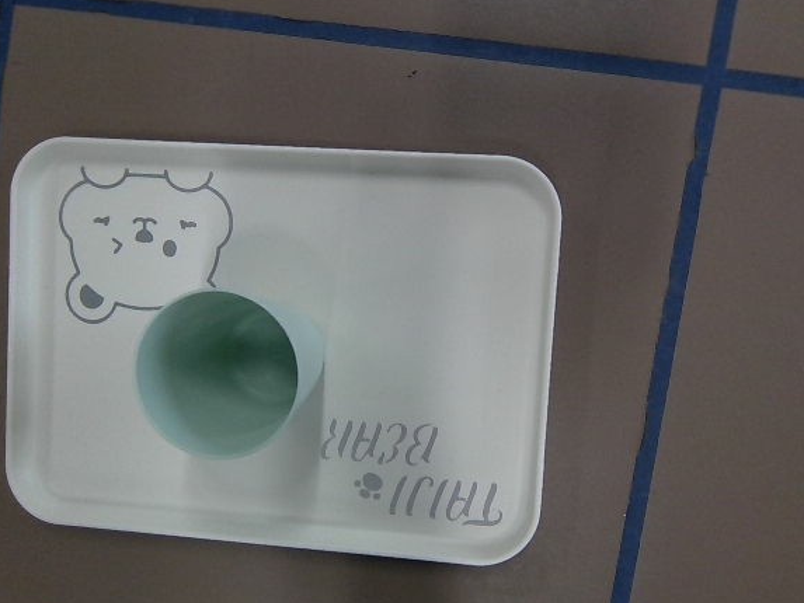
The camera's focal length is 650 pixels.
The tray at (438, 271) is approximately 31.0 centimeters in width.
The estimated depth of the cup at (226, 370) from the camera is 36.3 centimeters.
